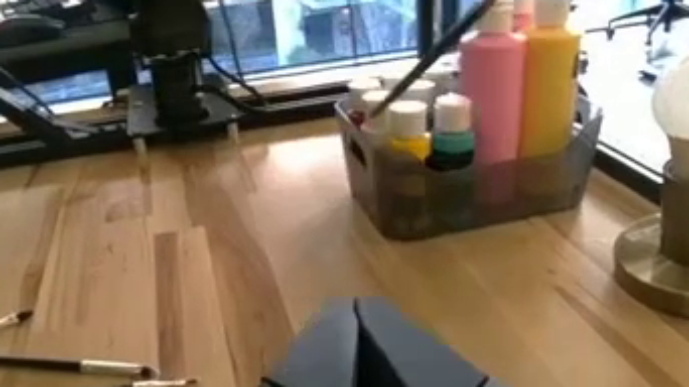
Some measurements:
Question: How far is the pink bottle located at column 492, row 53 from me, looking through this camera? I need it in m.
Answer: 0.491 m from the camera.

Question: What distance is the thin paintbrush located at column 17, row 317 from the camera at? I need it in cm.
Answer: Roughly 46.4 cm.

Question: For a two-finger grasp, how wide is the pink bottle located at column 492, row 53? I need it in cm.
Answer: Looks like 4.6 cm.

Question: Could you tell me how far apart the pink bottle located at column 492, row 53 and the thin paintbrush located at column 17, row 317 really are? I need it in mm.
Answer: roughly 398 mm

